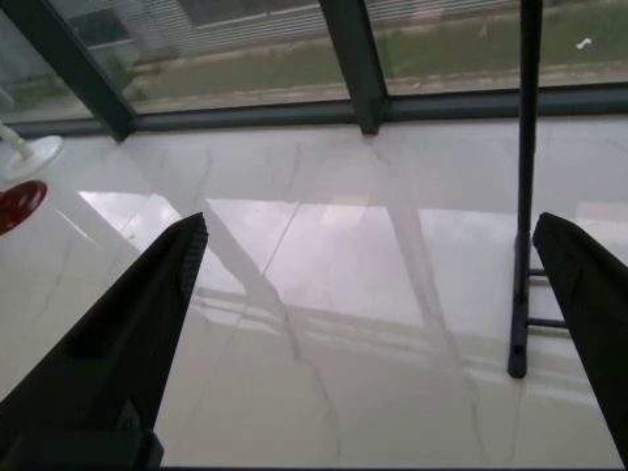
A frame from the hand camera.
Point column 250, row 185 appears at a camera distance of 1.71 m.
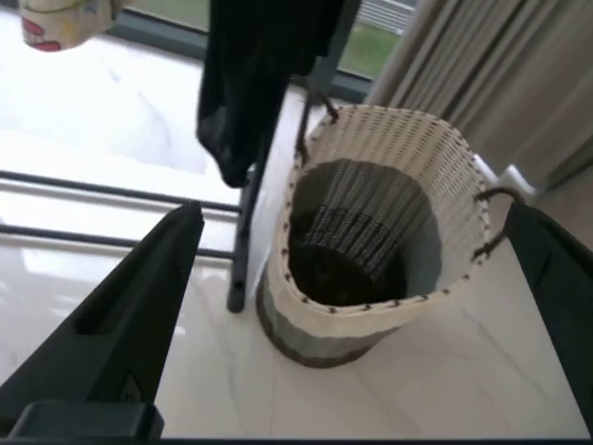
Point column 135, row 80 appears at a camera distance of 1.29 m.
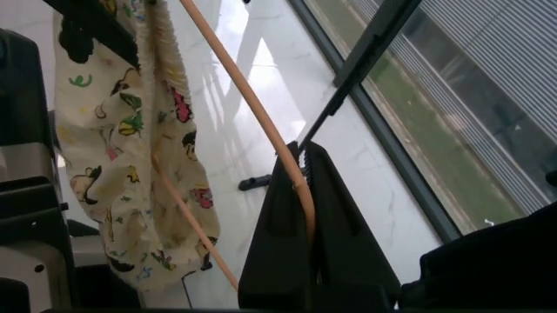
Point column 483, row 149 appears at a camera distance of 1.23 m.
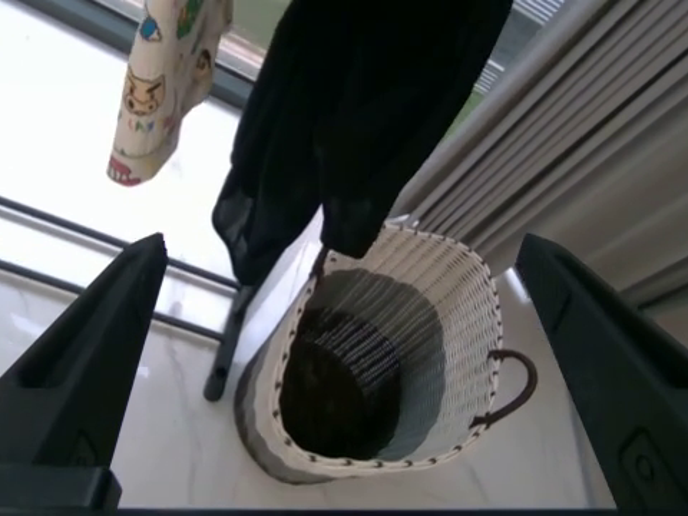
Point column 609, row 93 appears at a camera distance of 1.13 m.
